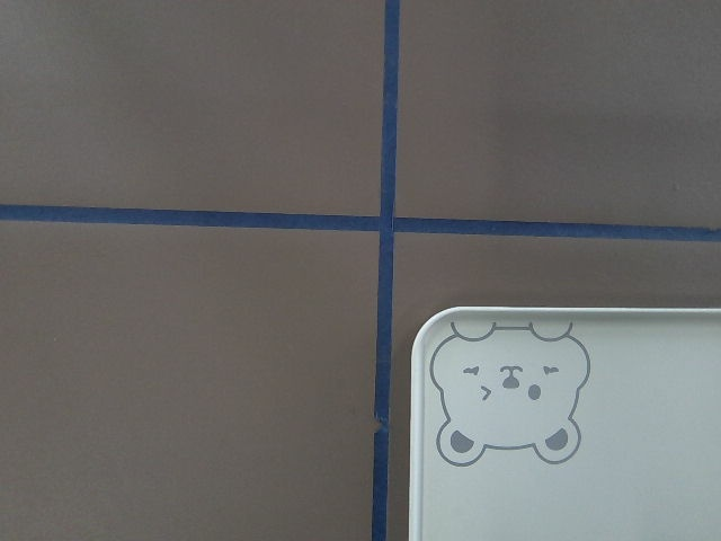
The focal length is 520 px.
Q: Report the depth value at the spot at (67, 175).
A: 335 mm.
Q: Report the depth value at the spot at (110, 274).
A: 338 mm.
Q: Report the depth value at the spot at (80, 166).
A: 336 mm.
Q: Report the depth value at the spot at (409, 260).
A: 356 mm.
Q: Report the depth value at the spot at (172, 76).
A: 340 mm.
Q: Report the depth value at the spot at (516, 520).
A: 362 mm.
